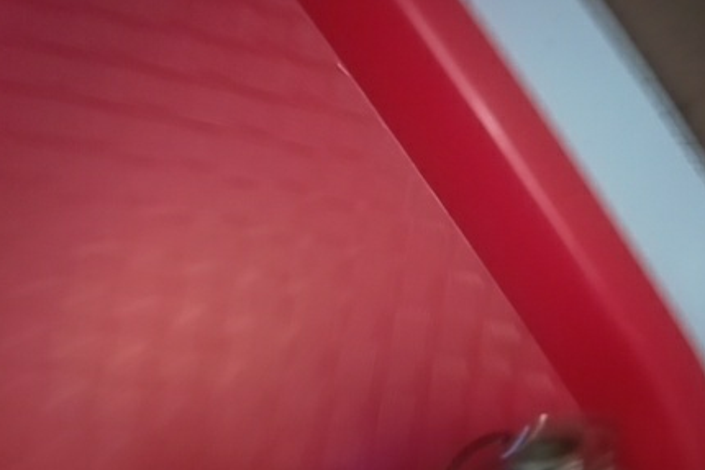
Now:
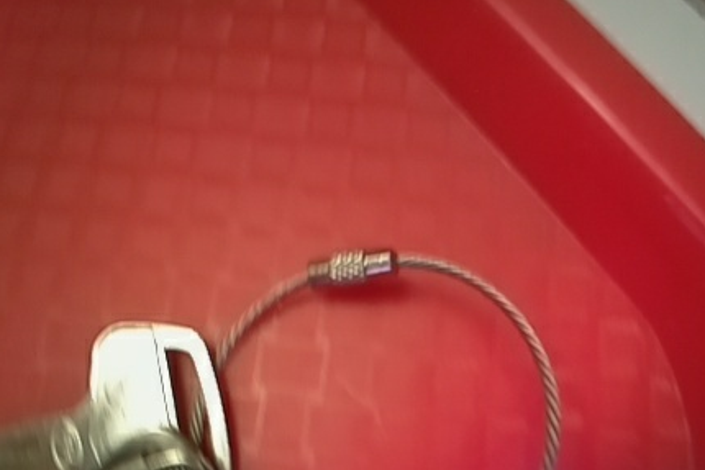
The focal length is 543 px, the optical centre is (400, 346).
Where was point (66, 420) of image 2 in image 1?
moved
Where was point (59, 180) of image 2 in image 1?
[78, 297]
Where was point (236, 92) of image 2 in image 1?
[252, 223]
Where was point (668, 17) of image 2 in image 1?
[633, 171]
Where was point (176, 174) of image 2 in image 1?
[194, 301]
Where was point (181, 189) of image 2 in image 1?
[198, 317]
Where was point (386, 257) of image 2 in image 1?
moved
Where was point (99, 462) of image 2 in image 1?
moved
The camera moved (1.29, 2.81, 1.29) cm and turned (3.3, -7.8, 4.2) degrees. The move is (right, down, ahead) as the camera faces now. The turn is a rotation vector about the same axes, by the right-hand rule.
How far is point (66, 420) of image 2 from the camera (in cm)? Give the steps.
In image 1: it moved, so can't triangulate
Depth ≈ 7.6 cm
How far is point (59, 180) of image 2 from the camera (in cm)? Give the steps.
In image 1: (78, 297)
Lens distortion: too large to triangulate
Depth ≈ 8.6 cm
